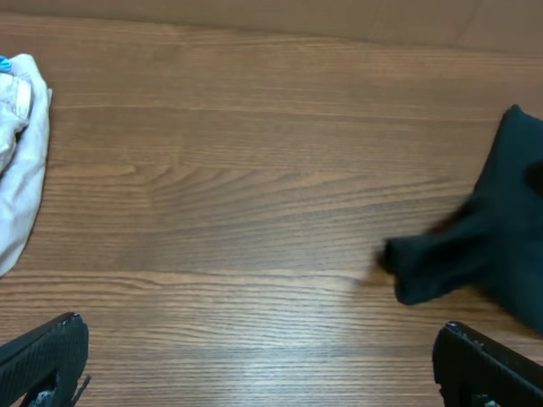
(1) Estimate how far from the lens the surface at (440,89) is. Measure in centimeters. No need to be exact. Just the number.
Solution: 54
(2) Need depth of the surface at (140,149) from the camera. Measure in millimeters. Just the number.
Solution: 415
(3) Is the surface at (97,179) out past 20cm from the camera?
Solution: yes
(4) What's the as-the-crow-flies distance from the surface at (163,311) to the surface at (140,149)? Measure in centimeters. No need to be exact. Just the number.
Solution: 19
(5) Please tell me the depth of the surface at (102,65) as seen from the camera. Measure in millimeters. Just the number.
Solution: 475
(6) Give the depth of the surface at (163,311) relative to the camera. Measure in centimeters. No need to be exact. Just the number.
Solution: 33
